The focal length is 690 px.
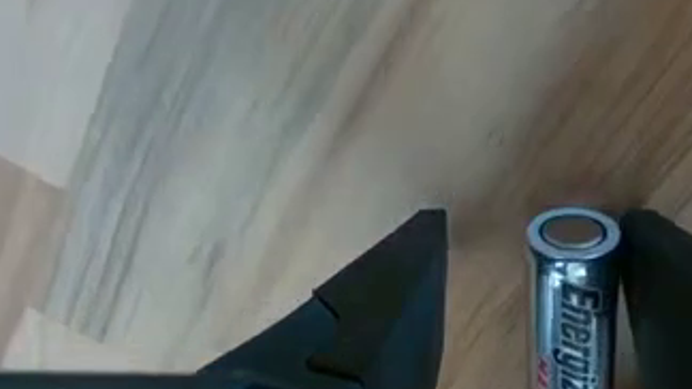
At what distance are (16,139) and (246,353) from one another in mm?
76

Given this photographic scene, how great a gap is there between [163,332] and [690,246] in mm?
98

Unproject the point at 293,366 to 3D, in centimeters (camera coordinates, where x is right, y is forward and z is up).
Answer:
(-0.4, 6.4, -1.5)

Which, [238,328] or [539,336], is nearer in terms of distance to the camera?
[539,336]

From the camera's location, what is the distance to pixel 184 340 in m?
0.140

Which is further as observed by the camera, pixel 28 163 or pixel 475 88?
pixel 28 163

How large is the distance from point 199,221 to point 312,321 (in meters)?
0.055

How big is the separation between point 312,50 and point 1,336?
0.312 ft

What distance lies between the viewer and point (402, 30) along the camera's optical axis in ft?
0.309

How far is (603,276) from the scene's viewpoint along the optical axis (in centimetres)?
9.4

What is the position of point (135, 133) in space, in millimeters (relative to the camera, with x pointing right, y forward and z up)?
(-32, 117, 10)

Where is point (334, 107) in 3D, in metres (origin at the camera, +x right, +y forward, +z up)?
(-0.001, 0.104, 0.013)

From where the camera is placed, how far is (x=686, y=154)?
0.300ft

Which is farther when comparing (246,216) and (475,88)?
(246,216)

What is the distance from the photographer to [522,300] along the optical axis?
11.3 centimetres

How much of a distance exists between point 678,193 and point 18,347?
5.11 inches

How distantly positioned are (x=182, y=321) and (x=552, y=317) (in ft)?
0.233

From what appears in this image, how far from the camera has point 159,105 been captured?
0.369ft

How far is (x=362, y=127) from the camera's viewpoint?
104 millimetres

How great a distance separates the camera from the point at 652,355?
8.8 centimetres

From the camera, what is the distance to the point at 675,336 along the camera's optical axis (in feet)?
0.263
